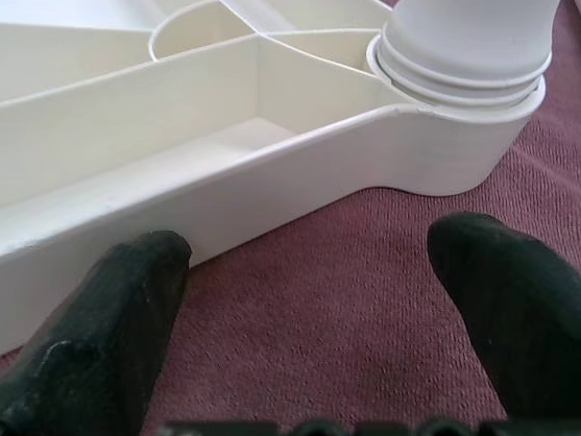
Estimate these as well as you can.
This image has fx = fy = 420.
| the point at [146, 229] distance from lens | 9.3 cm |
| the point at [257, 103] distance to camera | 16.1 cm |
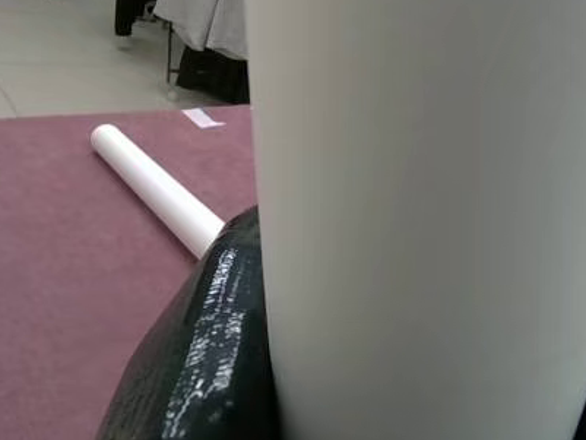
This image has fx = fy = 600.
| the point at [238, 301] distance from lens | 6.4 cm |
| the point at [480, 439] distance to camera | 5.6 cm |
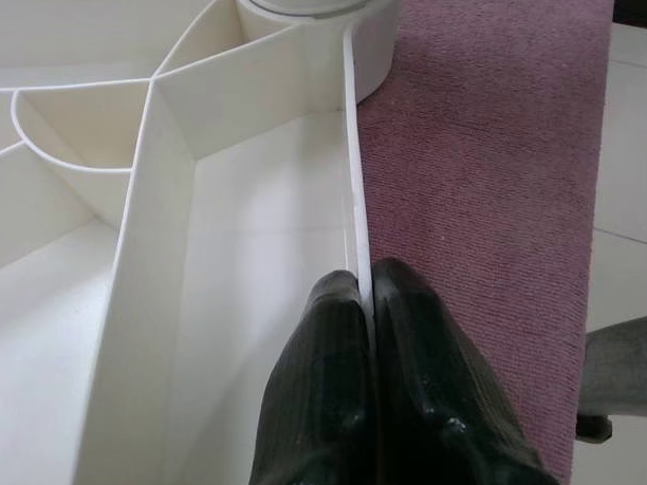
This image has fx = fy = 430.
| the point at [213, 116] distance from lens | 16.0 cm |
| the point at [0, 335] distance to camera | 14.6 cm |
